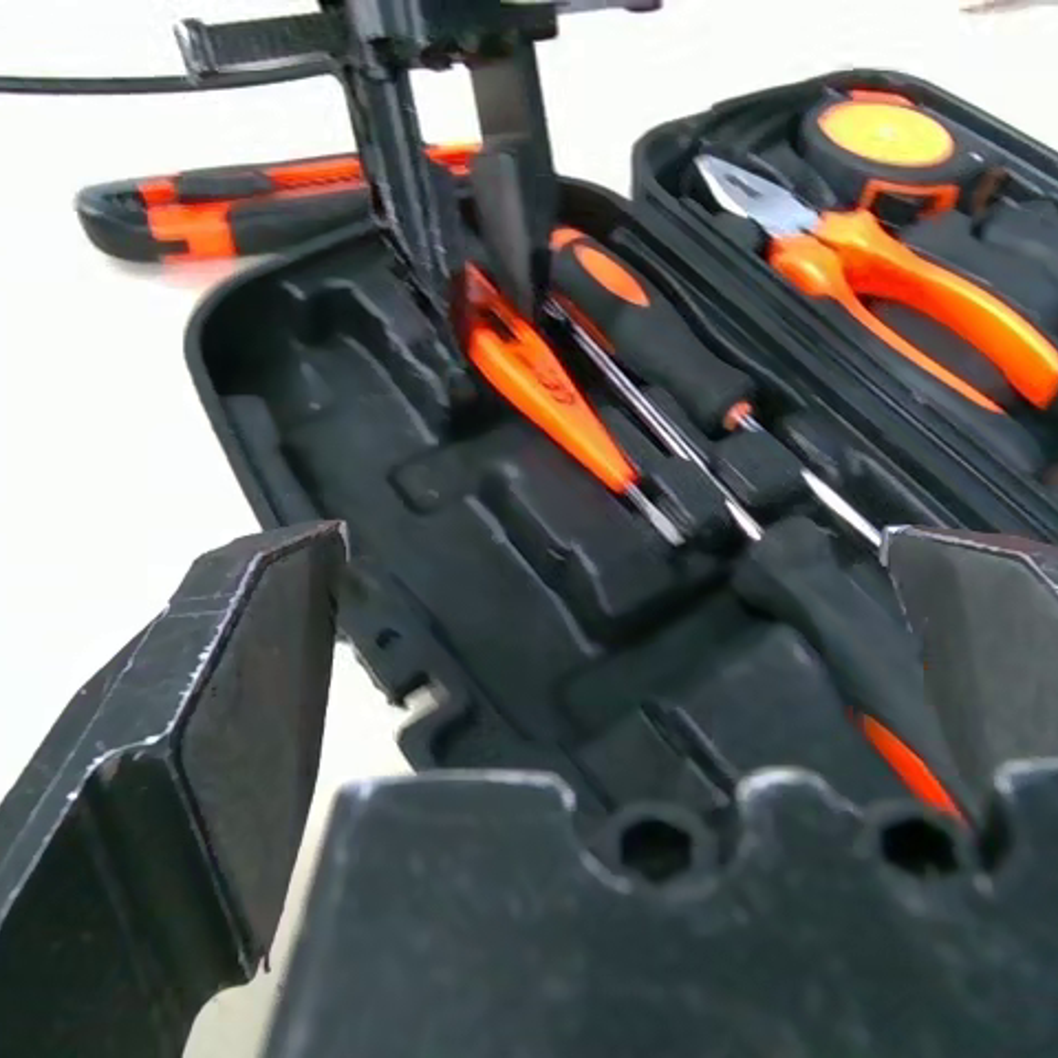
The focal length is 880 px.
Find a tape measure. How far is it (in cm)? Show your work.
Pixel: (882, 133)
Edge pixels: (809, 113), (959, 198)
Size in pixels = √((959 − 809)² + (198 − 113)²) = 172 px
Real size ≈ 5.8 cm
Depth = focal length × real size ÷ size in pixels = 880 × 5.8 ÷ 172 = 29.7 cm
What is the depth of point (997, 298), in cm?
25.3
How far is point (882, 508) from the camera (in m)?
0.212
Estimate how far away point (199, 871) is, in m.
0.061
